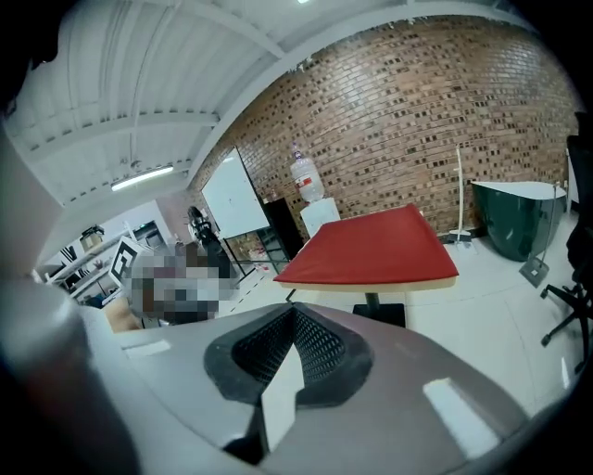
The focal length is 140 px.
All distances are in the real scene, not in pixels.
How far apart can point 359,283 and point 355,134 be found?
1.47 meters

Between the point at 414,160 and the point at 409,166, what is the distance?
0.08 m

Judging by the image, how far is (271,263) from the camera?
6.745ft

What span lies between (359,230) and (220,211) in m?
1.90

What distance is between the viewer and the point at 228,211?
1.75 metres

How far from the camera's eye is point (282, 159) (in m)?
1.68

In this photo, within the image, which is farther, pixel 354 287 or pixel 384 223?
pixel 384 223

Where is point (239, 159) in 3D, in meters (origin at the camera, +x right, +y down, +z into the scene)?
(-0.550, -0.765, 1.243)

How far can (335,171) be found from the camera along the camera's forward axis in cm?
144.4

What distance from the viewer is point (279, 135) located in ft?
5.07

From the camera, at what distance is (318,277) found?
1.596 feet

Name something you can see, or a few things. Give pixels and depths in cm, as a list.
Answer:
- bench (371,287): 36.1 cm

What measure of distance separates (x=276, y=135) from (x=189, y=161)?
2.84 m

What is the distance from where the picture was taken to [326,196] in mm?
1630

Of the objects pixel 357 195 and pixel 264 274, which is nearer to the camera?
pixel 357 195

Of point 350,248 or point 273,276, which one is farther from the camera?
point 273,276

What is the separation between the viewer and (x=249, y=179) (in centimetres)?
130.7

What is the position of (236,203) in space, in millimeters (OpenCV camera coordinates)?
(-690, -386, 1575)
